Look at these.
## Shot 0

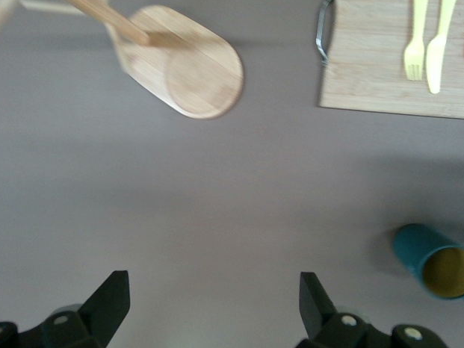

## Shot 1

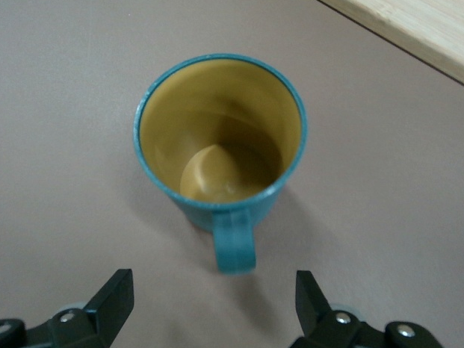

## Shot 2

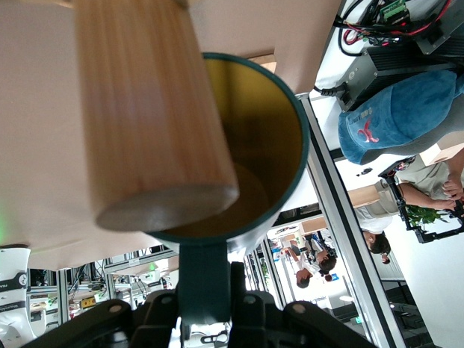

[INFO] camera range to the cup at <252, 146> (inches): 6.7
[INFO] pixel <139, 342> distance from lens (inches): 3.3
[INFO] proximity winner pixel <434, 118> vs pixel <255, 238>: pixel <255, 238>
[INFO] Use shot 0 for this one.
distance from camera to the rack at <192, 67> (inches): 18.9
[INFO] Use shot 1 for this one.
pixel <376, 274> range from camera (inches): 7.9
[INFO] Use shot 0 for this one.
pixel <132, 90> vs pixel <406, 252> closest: pixel <406, 252>
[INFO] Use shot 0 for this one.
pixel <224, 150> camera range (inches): 19.9
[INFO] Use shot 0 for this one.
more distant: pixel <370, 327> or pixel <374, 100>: pixel <374, 100>
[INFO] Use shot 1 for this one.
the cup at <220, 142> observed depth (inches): 9.2
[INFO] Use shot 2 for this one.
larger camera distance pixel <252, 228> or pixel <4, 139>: pixel <4, 139>
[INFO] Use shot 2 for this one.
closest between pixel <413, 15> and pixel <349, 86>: pixel <413, 15>
